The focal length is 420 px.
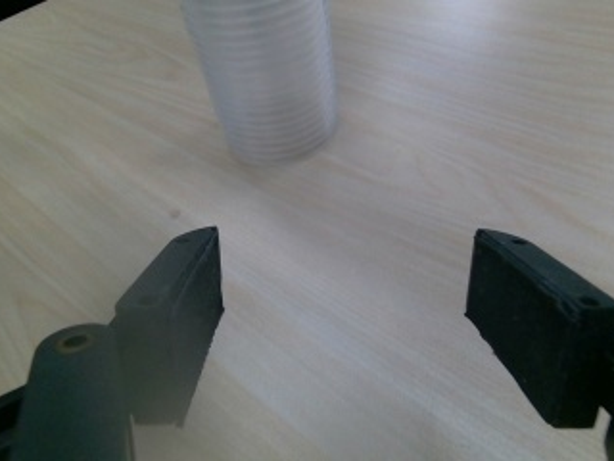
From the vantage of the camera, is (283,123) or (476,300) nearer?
(476,300)

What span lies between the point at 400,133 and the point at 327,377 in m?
0.15

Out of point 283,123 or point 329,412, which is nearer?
point 329,412

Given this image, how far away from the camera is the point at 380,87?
27.0cm

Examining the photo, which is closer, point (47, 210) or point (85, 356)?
point (85, 356)

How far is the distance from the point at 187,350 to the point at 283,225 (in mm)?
131

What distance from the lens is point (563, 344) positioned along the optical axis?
70mm

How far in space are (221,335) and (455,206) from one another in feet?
0.40

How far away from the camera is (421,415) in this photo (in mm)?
141

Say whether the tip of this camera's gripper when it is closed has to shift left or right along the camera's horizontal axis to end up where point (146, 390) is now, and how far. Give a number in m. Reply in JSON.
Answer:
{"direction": "left", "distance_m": 0.037}

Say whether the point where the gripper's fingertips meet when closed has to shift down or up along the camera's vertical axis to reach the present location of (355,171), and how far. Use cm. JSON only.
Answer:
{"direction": "up", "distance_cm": 4.0}

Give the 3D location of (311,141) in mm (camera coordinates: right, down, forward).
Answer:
(3, -49, 231)

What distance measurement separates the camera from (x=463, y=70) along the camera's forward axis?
0.27 metres

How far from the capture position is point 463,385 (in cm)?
14.6

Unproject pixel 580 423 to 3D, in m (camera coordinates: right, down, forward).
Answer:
(0.049, 0.034, 0.073)

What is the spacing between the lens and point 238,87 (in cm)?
20.4

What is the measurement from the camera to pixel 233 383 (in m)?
0.16

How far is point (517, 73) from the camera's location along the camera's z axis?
0.26 metres

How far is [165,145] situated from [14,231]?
97mm

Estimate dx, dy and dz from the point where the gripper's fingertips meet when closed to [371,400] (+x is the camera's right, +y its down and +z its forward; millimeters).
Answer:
(14, 52, 35)

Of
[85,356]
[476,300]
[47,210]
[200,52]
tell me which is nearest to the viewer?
[85,356]

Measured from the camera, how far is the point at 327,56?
213 mm

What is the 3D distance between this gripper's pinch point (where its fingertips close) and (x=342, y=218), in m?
0.09

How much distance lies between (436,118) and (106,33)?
1.062 feet

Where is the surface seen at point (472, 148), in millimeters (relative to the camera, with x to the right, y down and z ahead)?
(89, -44, 222)

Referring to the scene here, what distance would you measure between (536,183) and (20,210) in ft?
0.92

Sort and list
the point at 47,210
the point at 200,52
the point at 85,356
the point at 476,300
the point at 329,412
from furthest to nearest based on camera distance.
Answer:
1. the point at 47,210
2. the point at 200,52
3. the point at 329,412
4. the point at 476,300
5. the point at 85,356
